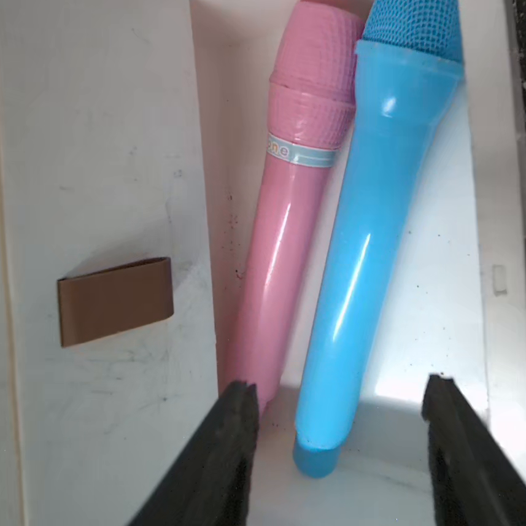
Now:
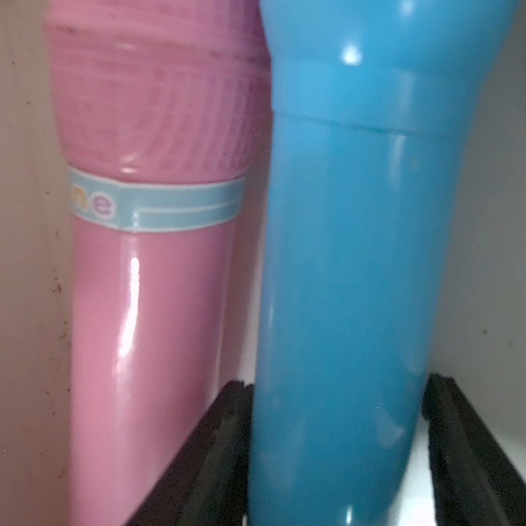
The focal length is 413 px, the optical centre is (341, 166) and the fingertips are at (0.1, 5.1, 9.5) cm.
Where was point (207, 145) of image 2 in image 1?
[326, 134]
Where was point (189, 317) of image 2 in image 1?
[309, 205]
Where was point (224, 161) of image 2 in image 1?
[331, 141]
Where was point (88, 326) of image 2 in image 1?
[271, 198]
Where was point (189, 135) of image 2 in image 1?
[320, 130]
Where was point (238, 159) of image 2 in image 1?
[335, 141]
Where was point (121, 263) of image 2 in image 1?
[287, 175]
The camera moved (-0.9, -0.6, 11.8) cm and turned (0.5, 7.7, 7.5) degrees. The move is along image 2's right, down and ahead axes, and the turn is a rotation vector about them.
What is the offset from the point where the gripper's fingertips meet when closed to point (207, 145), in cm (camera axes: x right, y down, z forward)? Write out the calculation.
Same point in image 1: (326, 134)
Lens distortion: small
With the camera's turn undone = (326, 134) rotated by (-0.5, -7.7, -7.5) degrees = (266, 143)
Parallax in x = 266 − 207 = 59 px
Pixels from centre = 266 − 341 = -75 px
Depth = (focal length × move right − pixels from centre × move ahead) / parallax = (413 × (-0.9) − (-75) × 11.8) / 59 = (-371.7 − (-885)) / 59 = 513.3 / 59 = 8.7 cm
Right of the camera = (x − centre x) × depth / focal length = (207 − 341) × 8.7 / 413 = -2.8 cm
Down from the camera = (y − centre y) × depth / focal length = (145 − 166) × 8.7 / 413 = -0.4 cm
From the fingertips = (right, down, depth) − fingertips = (-2.8, -0.4, 8.7) − (0.1, 5.1, 9.5) = (-2.9, -5.5, -0.8) cm
Is that point where the fingertips would close? no
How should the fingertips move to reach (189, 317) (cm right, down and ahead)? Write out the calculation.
Same point in image 1: (309, 205)
Lens distortion: small
With the camera's turn undone = (309, 205) rotated by (-0.5, -7.7, -7.5) degrees = (258, 217)
Parallax in y = 217 − 317 = -100 px
Pixels from centre = 217 − 166 = 51 px
Depth = (focal length × move down − pixels from centre × move ahead) / parallax = (413 × (-0.6) − 51 × 11.8) / (-100) = (-247.8 − 601.8) / (-100) = -849.6 / (-100) = 8.5 cm
Right of the camera ≈ -3.1 cm
Down from the camera ≈ 2.9 cm
From the fingertips = (right, down, depth) − fingertips = (-3.1, 2.9, 8.5) − (0.1, 5.1, 9.5) = (-3.2, -2.2, -1.0) cm
Is that point where the fingertips would close? no
